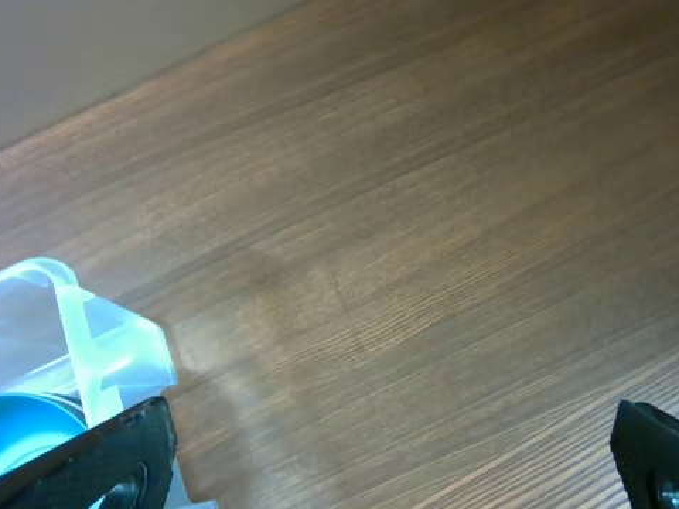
(1) Is the blue bowl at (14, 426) sitting left or right of the fingertips? Reply in plain English.
Solution: Left, no doubt.
(2) Gripper-frame vertical error to the blue bowl? Reply in plain English.
Solution: Estimate: 0.196m down.
(3) Going 0.08m along the direction the fingers point: short of the blue bowl still? Reply YES or NO.
Solution: YES
